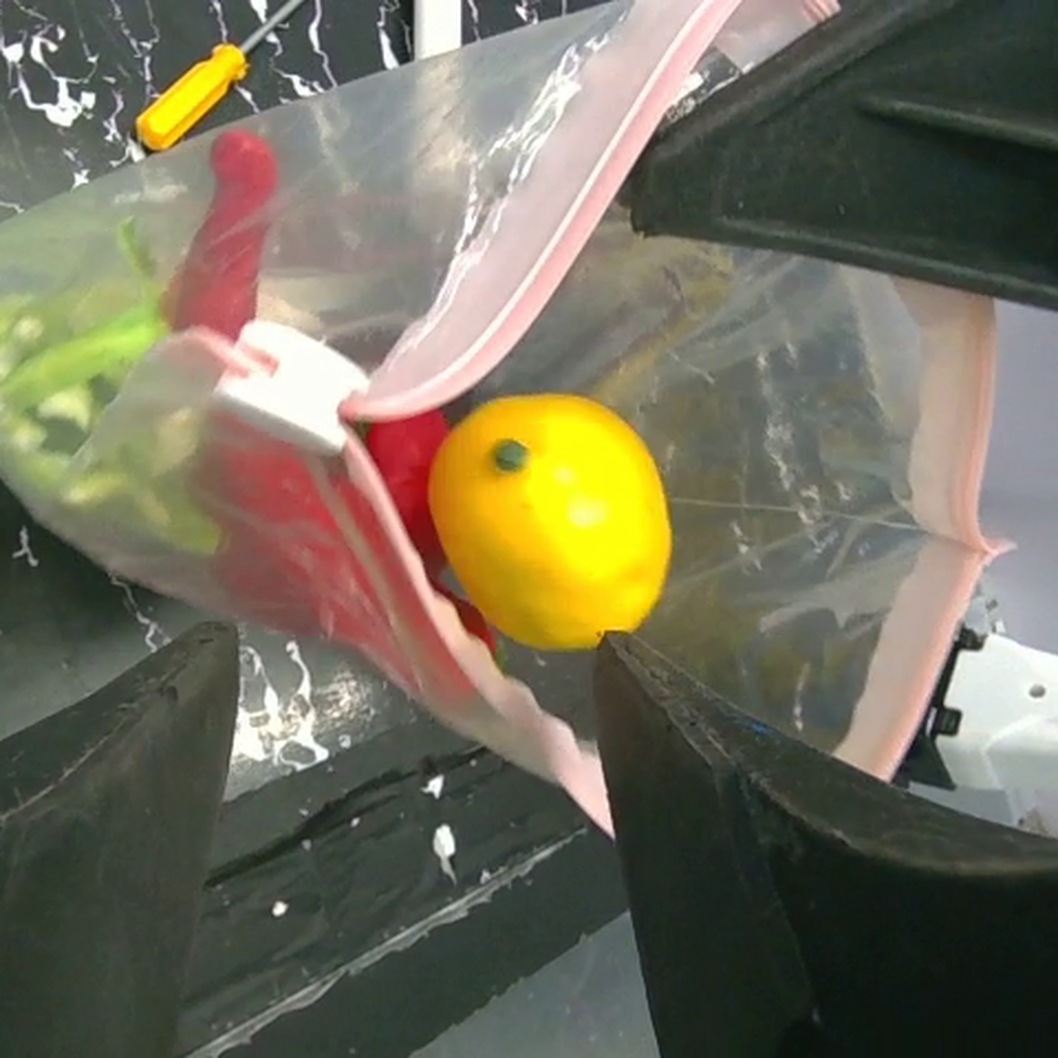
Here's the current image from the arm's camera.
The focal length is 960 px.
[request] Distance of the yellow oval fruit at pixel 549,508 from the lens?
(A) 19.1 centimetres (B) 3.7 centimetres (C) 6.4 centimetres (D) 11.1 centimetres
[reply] A
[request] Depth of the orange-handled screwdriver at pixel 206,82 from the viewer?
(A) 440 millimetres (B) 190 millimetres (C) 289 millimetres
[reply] A
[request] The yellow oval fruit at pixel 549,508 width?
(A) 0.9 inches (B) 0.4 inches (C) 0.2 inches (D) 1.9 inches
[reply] D
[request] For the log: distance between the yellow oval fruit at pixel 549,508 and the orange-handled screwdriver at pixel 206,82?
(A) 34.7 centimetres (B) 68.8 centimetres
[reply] A
